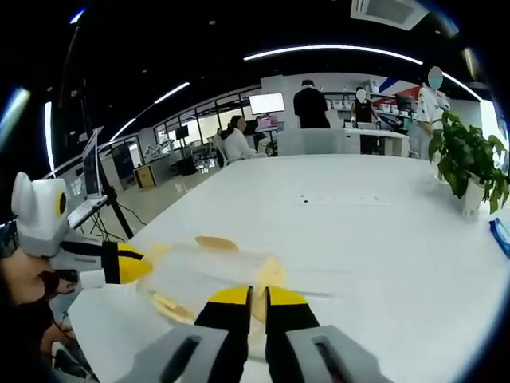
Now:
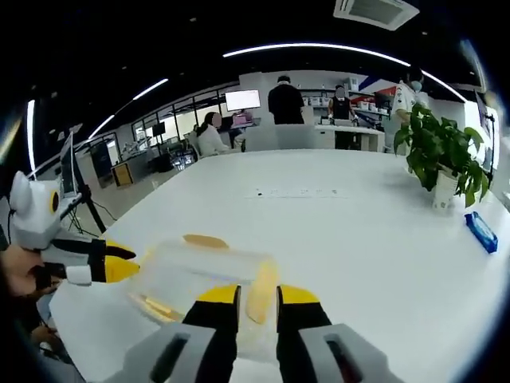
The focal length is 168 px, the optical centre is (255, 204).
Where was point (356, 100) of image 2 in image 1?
[377, 103]
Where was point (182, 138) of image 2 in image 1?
[205, 141]
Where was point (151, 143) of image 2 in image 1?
[174, 146]
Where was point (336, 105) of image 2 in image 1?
[359, 108]
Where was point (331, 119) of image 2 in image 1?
[353, 122]
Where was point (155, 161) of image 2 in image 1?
[179, 164]
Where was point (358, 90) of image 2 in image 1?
[379, 92]
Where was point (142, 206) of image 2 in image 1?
[174, 210]
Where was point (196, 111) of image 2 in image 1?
[219, 114]
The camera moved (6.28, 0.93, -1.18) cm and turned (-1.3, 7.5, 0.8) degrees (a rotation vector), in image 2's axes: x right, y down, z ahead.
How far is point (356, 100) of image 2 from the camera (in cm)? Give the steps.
Match in image 1: (377, 103)
Lens distortion: too large to triangulate
Estimated depth: about 341.1 cm
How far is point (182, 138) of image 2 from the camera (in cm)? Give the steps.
Match in image 1: (205, 141)
Lens distortion: too large to triangulate
Estimated depth: about 470.3 cm
